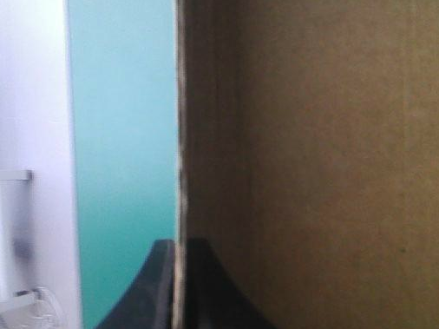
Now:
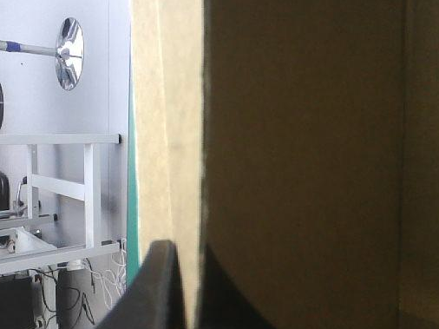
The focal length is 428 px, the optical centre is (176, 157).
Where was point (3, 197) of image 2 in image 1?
out of view
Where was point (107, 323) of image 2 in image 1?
on the gripper
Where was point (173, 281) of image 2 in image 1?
on the gripper
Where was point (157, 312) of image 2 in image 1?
on the gripper
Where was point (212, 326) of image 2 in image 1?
on the gripper
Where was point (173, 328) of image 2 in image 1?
on the gripper
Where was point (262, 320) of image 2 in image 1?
on the gripper
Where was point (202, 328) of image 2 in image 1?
on the gripper
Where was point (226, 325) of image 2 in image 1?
on the gripper
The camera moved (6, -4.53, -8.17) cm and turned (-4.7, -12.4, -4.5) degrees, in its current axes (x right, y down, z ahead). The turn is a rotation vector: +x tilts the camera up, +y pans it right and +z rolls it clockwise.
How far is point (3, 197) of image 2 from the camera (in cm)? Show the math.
Same point in image 1: out of view, so can't triangulate
Depth by eye: about 421.9 cm
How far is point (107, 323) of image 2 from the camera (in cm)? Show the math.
Same point in image 1: it moves with the camera, so can't triangulate
Depth by eye: about 7.7 cm
